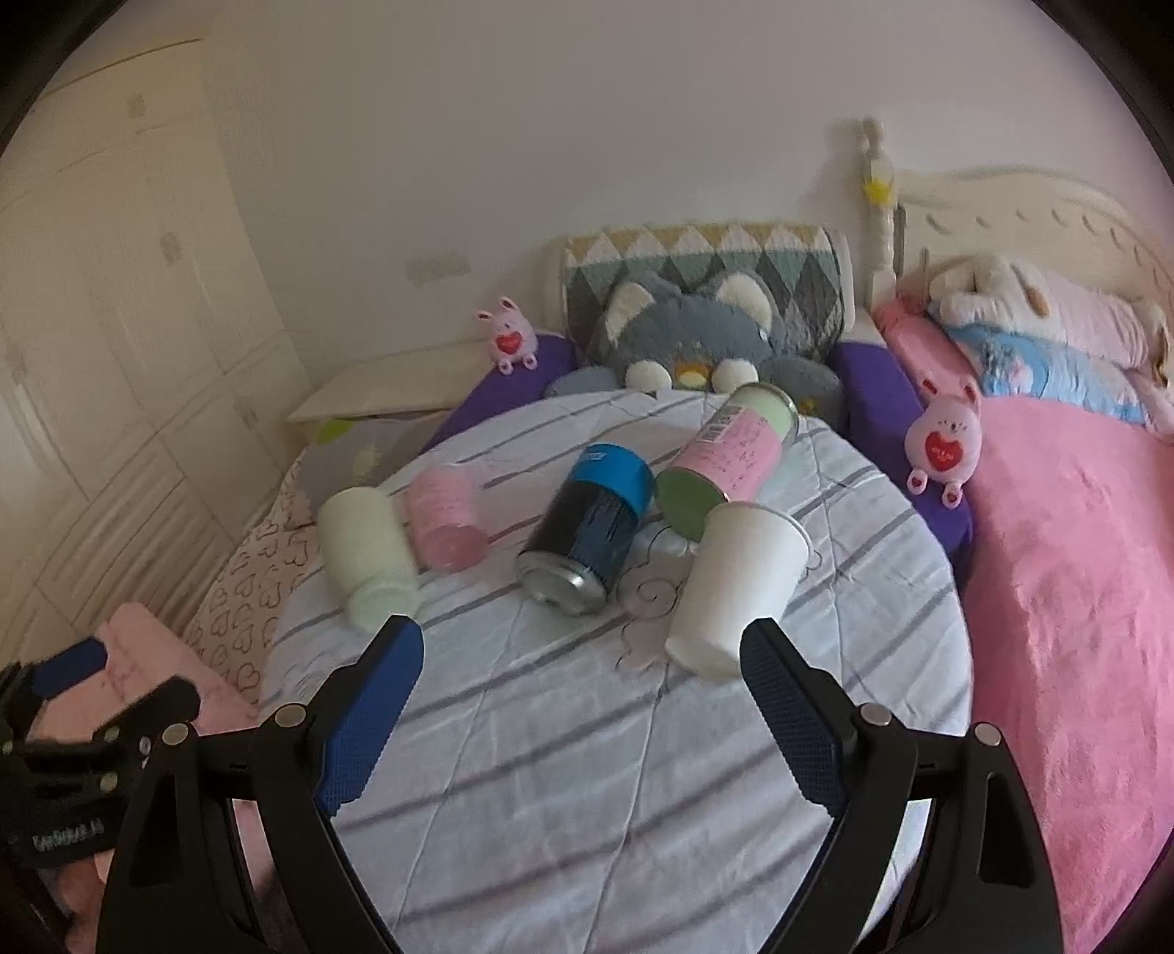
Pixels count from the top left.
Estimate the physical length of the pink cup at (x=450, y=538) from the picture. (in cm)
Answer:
The true length of the pink cup at (x=450, y=538), not its pixel size, is 8.8 cm.
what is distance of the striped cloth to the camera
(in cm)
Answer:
The camera sees the striped cloth at a depth of 21.0 cm.
